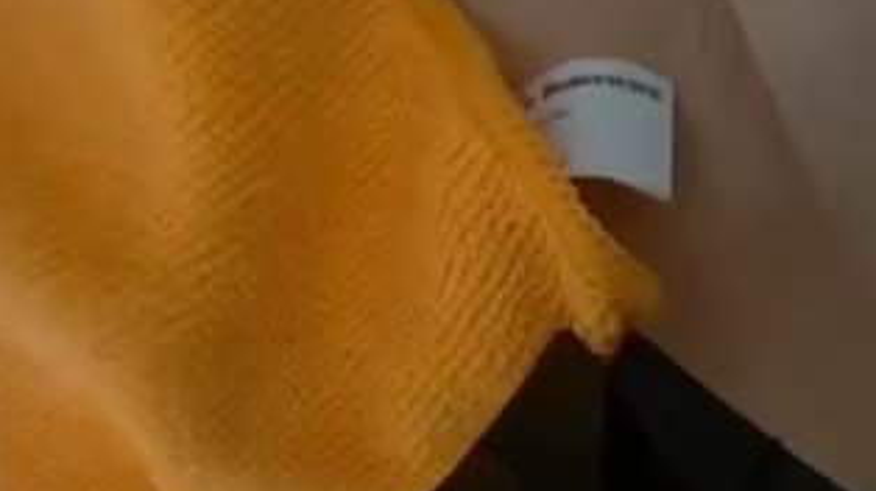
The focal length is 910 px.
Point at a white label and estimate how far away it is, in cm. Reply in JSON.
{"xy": [606, 124], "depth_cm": 11.1}
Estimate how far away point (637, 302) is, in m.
0.11
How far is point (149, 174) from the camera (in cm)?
11.9
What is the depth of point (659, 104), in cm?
11.4
